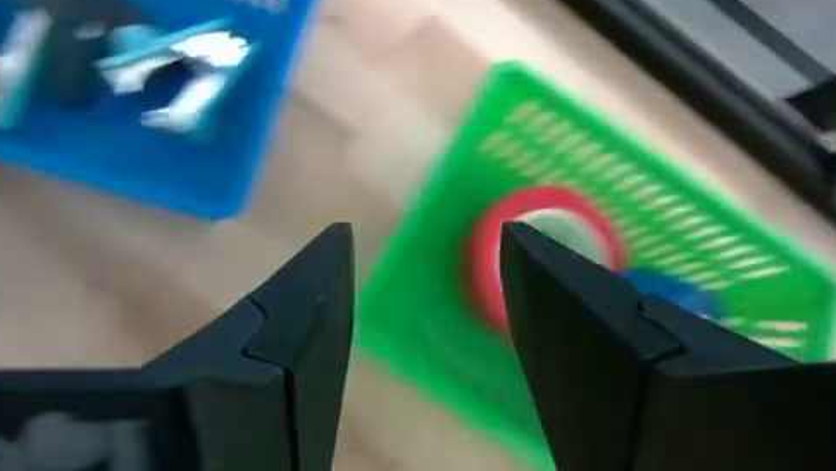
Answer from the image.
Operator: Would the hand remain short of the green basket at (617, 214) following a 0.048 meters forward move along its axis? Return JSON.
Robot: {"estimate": true}
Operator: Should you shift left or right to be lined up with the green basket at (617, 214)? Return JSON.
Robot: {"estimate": "right"}
